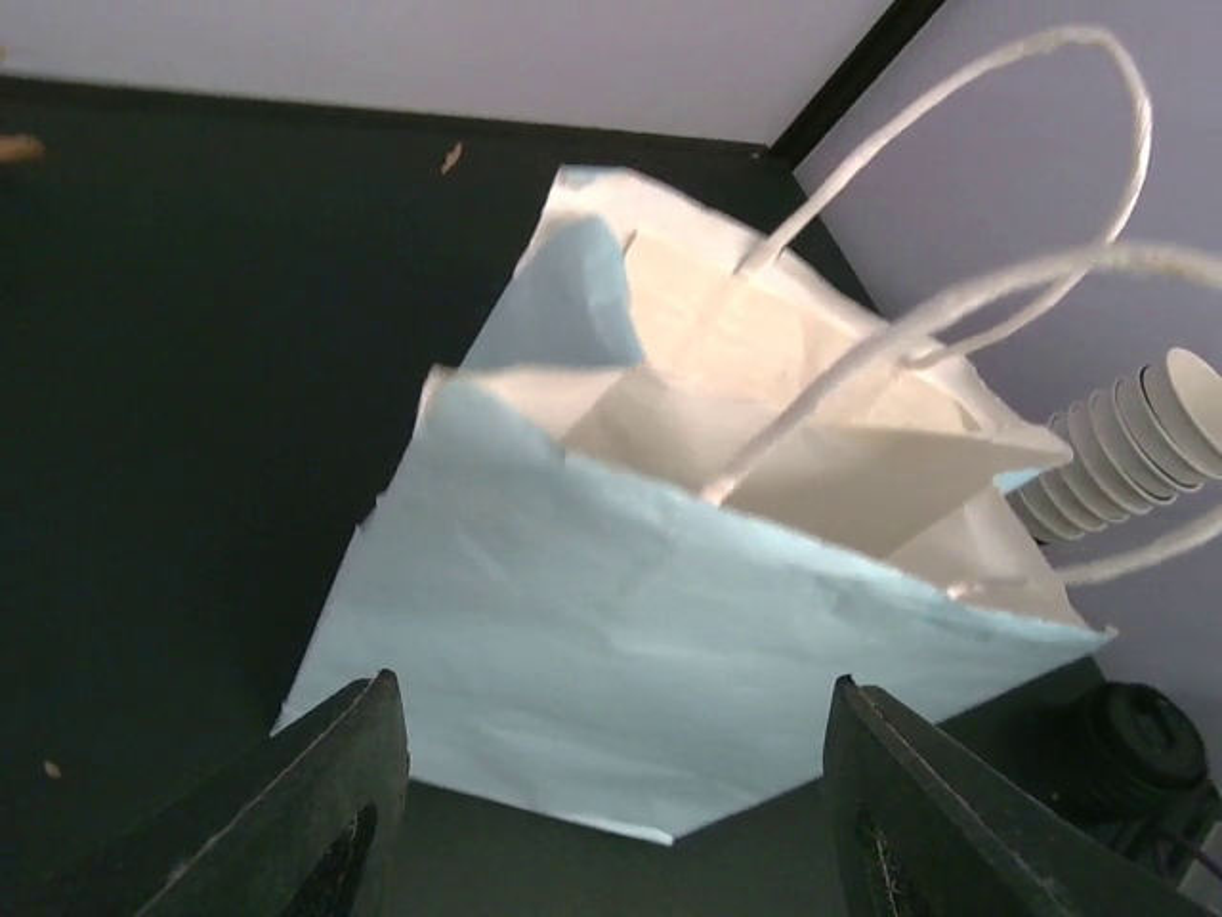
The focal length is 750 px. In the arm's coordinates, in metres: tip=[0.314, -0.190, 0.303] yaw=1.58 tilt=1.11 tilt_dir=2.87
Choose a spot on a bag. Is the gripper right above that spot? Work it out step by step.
Bag: pixel (617, 648)
Where the gripper would land: (279, 880)
Offset right in the picture ≈ 0.055 m
Offset up in the picture ≈ 0.051 m
Picture right, in the arm's axes = (cos(yaw), sin(yaw)) = (cos(1.58), sin(1.58)) = (-0.009, 1.000)
Picture up, in the arm's axes = (-sin(yaw), cos(yaw)) = (-1.000, -0.009)
Move = offset right × picture right + offset up × picture up = 0.055 × (-0.009, 1.000) + 0.051 × (-1.000, -0.009) = (-0.051, 0.055) m
Target = tip + move = (0.314, -0.190) + (-0.051, 0.055) = (0.263, -0.135) m
Length of the move = √((-0.051)² + 0.055²) = 0.075 m
Lined up (within 0.02 m)? 0.075 ≥ 0.02, so no
